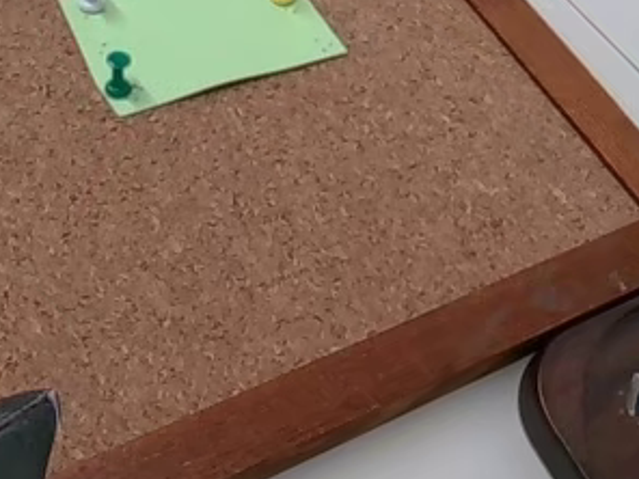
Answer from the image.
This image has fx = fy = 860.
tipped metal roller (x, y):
Tipped metal roller not visible
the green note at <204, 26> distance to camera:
26.6 centimetres
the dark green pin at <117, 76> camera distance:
24.2 centimetres
